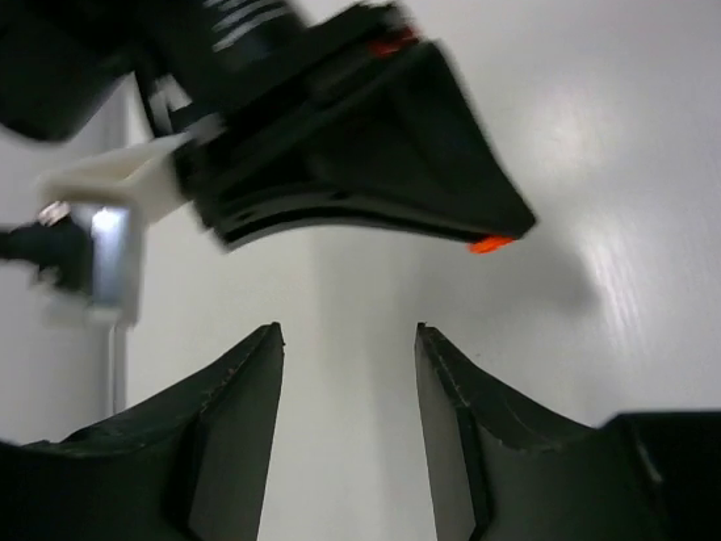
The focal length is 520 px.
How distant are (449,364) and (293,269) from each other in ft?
1.123

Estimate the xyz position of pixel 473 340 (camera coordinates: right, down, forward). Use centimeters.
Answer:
(7.7, 4.8, 35.0)

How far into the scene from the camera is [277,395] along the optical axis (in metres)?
0.145

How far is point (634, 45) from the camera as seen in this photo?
32.6 centimetres

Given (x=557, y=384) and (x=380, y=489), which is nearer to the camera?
(x=557, y=384)

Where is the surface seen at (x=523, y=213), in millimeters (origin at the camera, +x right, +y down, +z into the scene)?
(64, -22, 201)

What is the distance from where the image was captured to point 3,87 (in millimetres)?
199

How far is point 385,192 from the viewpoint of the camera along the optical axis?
18.6 centimetres

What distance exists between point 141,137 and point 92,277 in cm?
48.9

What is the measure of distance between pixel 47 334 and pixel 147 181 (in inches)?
18.85

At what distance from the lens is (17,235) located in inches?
6.23

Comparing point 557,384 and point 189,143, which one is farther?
point 557,384

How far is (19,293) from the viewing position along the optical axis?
545 millimetres

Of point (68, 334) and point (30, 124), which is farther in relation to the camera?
point (68, 334)

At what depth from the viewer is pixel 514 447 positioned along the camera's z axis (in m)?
0.061

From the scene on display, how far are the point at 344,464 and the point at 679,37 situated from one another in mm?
365

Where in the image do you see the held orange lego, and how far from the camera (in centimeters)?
(490, 243), 20.6 centimeters

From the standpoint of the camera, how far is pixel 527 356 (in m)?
0.330
